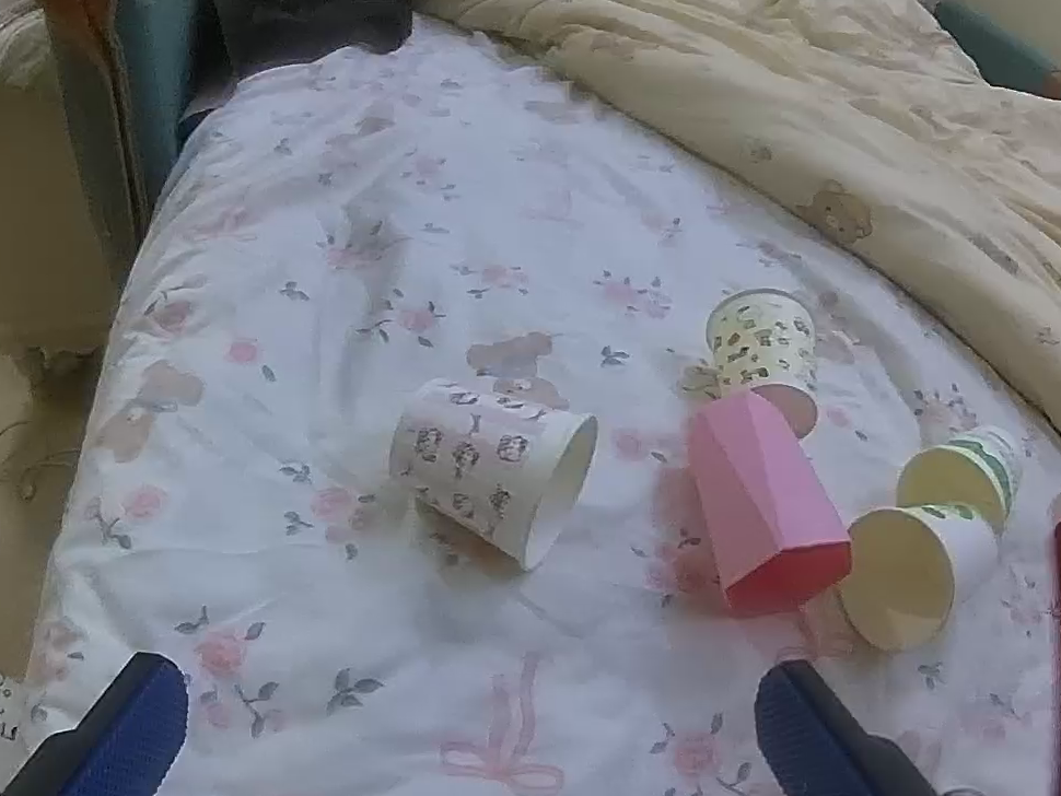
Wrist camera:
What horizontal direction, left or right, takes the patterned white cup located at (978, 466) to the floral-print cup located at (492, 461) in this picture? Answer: Left.
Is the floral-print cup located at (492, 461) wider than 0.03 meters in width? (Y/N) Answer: Y.
